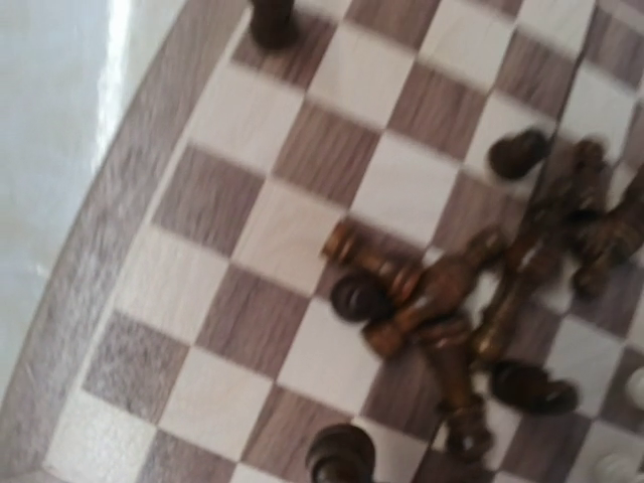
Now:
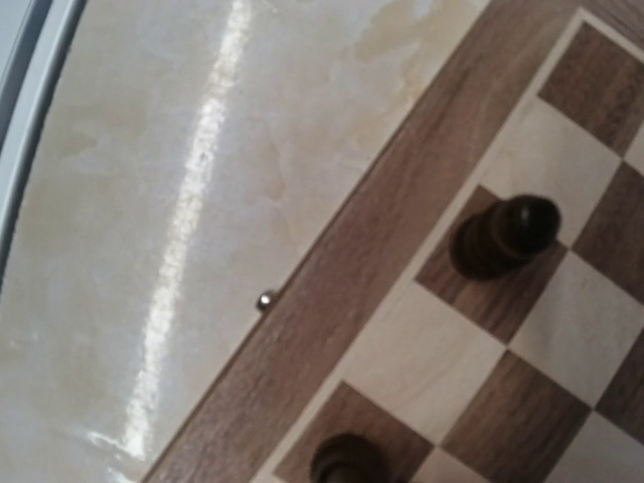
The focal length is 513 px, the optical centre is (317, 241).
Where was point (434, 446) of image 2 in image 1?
[266, 174]
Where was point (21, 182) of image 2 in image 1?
out of view
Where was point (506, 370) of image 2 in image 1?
[309, 110]
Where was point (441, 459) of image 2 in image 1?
[274, 183]
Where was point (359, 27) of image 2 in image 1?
out of view
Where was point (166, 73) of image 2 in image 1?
out of view
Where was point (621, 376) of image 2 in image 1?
[403, 101]
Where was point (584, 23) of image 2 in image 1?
out of view
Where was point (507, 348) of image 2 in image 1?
[306, 94]
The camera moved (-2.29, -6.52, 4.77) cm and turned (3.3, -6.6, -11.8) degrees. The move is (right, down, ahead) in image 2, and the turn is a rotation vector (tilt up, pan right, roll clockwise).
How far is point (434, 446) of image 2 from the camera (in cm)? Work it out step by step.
Same point in image 1: (266, 174)
Lens distortion: too large to triangulate
Depth ≈ 12.3 cm
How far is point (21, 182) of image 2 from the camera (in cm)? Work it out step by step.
Same point in image 1: out of view, so can't triangulate
Depth ≈ 16.2 cm
